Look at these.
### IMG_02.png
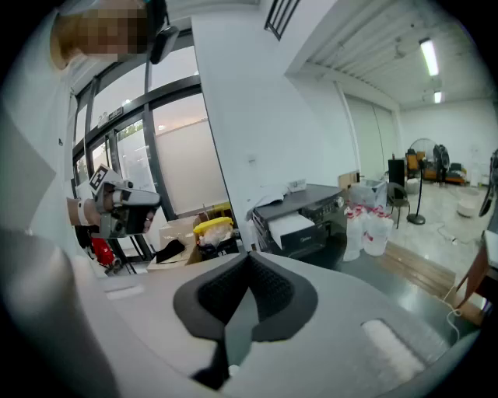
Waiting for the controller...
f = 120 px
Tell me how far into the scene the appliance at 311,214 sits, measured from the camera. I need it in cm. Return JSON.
{"result_cm": 60.3}
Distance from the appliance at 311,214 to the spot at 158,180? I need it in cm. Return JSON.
{"result_cm": 192.9}
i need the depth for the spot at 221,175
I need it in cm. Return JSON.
{"result_cm": 162.5}
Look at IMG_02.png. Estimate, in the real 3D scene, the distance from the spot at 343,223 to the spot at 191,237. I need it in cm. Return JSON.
{"result_cm": 141.4}
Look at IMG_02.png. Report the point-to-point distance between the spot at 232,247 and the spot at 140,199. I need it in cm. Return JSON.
{"result_cm": 106.0}
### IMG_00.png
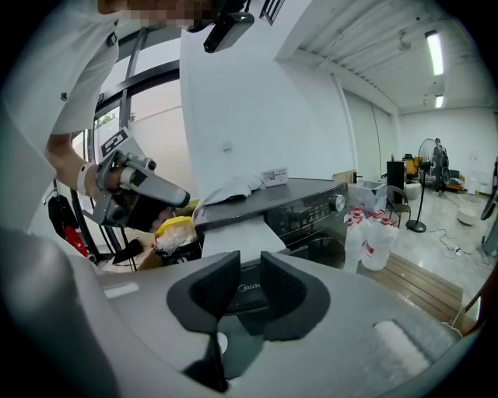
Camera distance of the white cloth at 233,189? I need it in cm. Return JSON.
{"result_cm": 48.7}
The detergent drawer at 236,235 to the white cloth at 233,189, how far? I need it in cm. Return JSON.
{"result_cm": 23.8}
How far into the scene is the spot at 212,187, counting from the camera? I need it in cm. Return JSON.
{"result_cm": 114.4}
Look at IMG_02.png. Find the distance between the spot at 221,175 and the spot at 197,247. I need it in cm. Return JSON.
{"result_cm": 97.4}
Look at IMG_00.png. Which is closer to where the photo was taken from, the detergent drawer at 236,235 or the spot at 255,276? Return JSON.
{"result": "spot at 255,276"}
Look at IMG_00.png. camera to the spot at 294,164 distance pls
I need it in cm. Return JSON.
{"result_cm": 127.2}
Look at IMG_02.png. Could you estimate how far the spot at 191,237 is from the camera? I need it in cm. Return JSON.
{"result_cm": 120.0}
